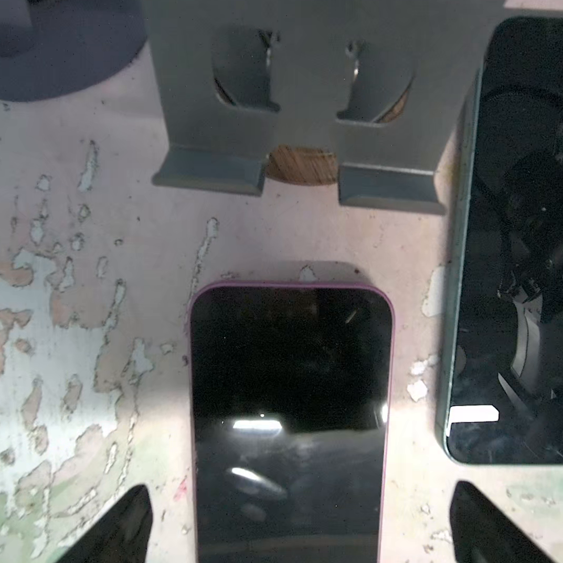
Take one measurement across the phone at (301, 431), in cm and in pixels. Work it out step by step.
Physical size ~ 7.2 cm
Endpoints: (193, 431), (385, 431)
Apparent size = 385 - 193 = 192 px
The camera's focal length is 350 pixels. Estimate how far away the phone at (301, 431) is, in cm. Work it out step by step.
Depth = focal length * physical size / apparent size = 350 * 7.2 / 192 = 13.1 cm
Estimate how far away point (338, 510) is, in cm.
13.9
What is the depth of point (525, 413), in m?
0.136
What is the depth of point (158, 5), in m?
0.071
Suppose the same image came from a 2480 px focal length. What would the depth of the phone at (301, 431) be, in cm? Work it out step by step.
Depth = focal length * physical size / apparent size = 2480 * 7.2 / 192 = 93.0 cm
